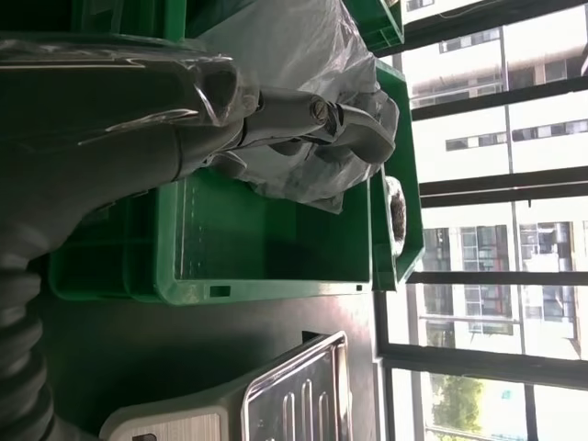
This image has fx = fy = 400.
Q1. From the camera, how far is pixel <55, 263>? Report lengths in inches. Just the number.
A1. 9.2

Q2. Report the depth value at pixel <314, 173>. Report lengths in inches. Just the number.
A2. 16.6

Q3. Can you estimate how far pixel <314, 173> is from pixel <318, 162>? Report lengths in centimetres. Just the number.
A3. 1.3

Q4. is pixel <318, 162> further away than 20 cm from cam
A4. Yes

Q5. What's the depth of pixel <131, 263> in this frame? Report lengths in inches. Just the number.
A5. 8.0

